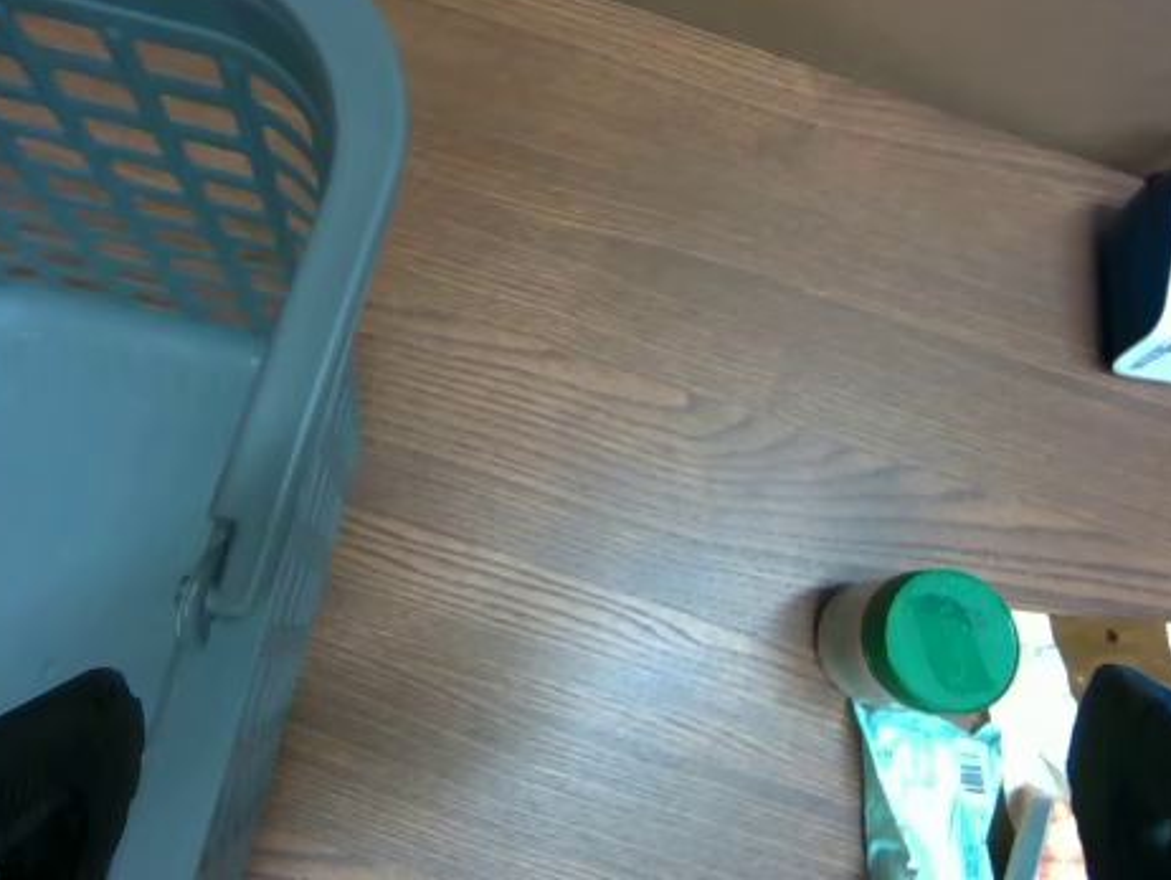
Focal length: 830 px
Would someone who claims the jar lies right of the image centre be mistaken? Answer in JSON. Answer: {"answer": "no"}
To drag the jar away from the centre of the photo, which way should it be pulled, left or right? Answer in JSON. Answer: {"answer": "right"}
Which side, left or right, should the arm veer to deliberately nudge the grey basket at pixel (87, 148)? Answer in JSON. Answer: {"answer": "left"}
